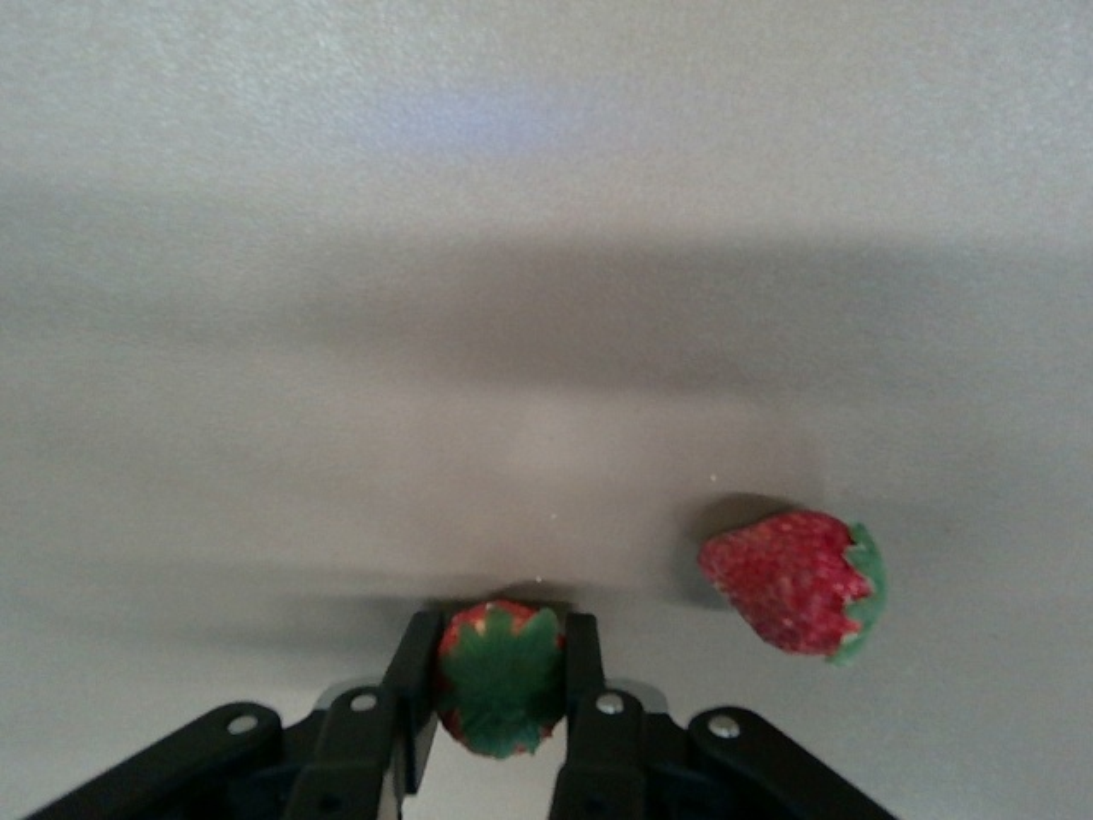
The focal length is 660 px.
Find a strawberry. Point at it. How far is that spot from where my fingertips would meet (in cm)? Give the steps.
Where the fingertips would meet: at (507, 653), depth ≈ 16.4 cm
Strawberry: at (803, 573), depth ≈ 12.8 cm
Ahead = object depth − fingertip depth = 12.8 − 16.4 = -3.6 cm
Right of the fingertips ≈ 6.0 cm
Down from the fingertips ≈ -2.9 cm
Straight-line distance = √(ahead² + right² + down²) = √((-3.6)² + 6.0² + (-2.9)²) = 7.6 cm
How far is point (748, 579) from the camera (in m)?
0.137
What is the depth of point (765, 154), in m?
0.126
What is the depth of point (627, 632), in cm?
16.2
